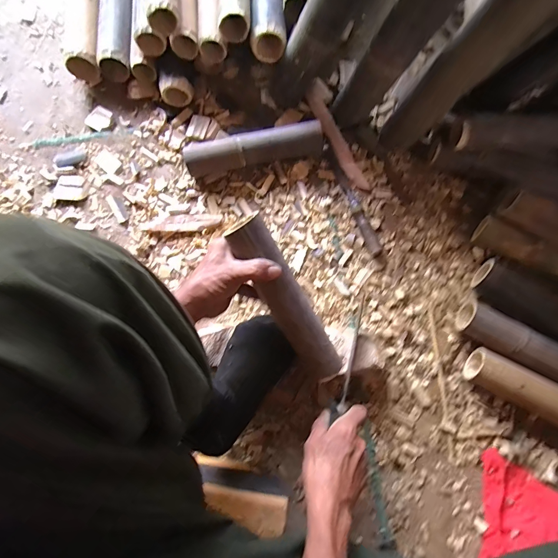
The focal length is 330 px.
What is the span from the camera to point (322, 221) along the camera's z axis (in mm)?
642

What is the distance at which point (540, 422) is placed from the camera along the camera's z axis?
556mm

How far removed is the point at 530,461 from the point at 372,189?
0.54 meters

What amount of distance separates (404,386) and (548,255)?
332 mm

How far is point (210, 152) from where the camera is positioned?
611mm

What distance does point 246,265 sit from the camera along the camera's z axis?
42.0cm

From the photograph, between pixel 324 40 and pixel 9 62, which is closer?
pixel 324 40

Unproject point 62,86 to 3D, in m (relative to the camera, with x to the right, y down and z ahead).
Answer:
(-0.467, -0.415, 0.719)

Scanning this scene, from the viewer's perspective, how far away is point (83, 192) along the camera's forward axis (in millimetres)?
657

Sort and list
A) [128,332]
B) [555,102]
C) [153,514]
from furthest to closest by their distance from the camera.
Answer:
1. [555,102]
2. [153,514]
3. [128,332]

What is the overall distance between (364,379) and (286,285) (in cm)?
25.5

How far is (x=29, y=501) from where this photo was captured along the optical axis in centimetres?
18.4

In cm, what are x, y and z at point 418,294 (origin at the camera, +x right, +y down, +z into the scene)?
(25.9, 2.8, 61.6)

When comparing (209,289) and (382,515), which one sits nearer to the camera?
(209,289)

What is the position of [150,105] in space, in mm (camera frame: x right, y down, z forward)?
(-273, -369, 707)

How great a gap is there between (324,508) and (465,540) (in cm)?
31.6

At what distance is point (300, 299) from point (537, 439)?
0.48 metres

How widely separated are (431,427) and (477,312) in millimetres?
209

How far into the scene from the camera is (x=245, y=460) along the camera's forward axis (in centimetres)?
56.0

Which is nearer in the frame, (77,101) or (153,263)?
(153,263)

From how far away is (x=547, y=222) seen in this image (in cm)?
54.7

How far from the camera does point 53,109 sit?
0.71m

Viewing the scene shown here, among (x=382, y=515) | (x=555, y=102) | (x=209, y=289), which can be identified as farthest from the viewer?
(x=555, y=102)
